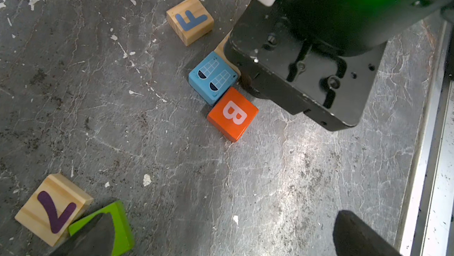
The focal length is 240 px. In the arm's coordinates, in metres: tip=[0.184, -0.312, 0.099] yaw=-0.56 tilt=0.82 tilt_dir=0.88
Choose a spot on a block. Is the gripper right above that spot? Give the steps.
Block: pixel (58, 200)
Going straight down, the gripper lands at: (208, 208)
Gap right in the picture ~ -0.097 m
Gap up in the picture ~ 0.006 m
Picture right, in the arm's axes = (cos(yaw), sin(yaw)) = (cos(-0.56), sin(-0.56)) = (0.847, -0.531)
Picture up, in the arm's axes = (-sin(yaw), cos(yaw)) = (0.531, 0.847)
Move = gap right * picture right + gap up * picture up = -0.097 * (0.847, -0.531) + 0.006 * (0.531, 0.847) = (-0.079, 0.057) m
New position = tip + move = (0.184, -0.312) + (-0.079, 0.057) = (0.105, -0.255) m
Length of the move = sqrt((-0.079)**2 + 0.057**2) = 0.097 m
Lined up (within 0.02 m)? 0.097 >= 0.02, so no
